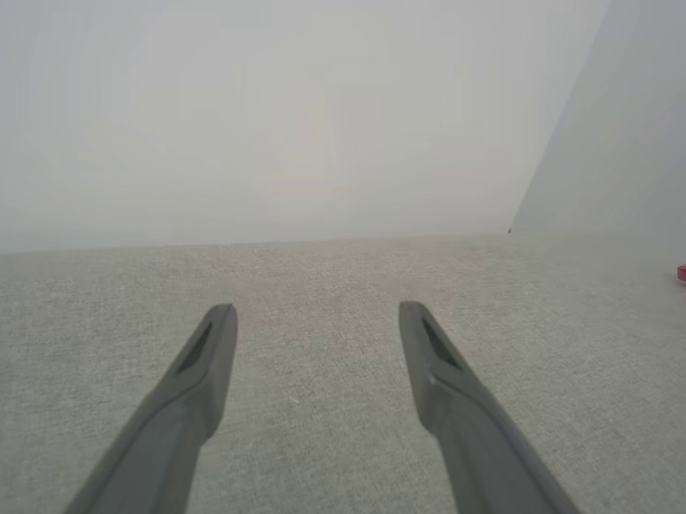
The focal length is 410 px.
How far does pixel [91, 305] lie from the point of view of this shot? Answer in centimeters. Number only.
23.1

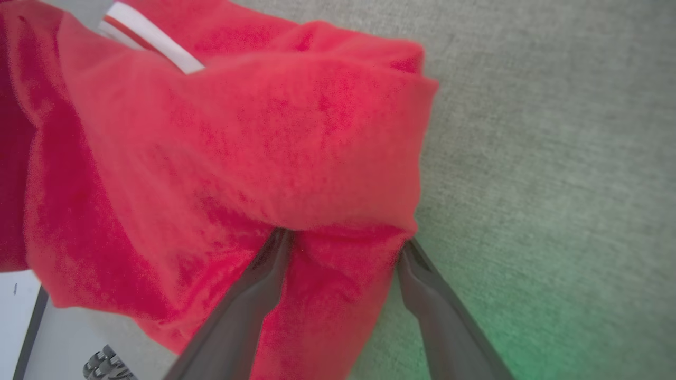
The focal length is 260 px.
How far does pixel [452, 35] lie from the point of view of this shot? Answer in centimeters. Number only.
9.3

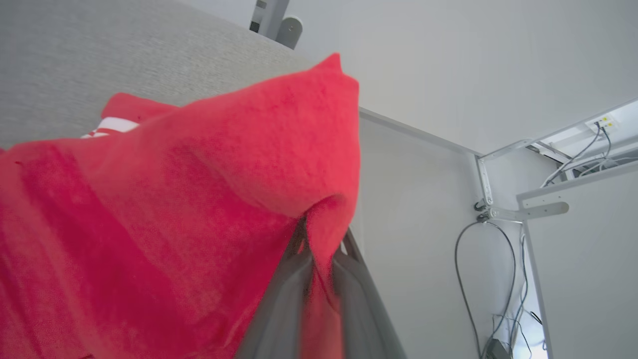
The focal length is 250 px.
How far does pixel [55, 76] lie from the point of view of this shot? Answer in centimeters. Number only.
17.6

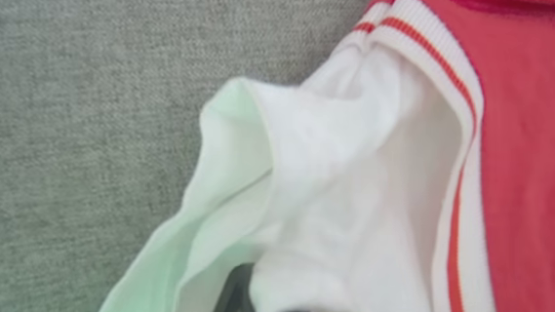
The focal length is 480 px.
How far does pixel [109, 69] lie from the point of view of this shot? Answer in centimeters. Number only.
11.2

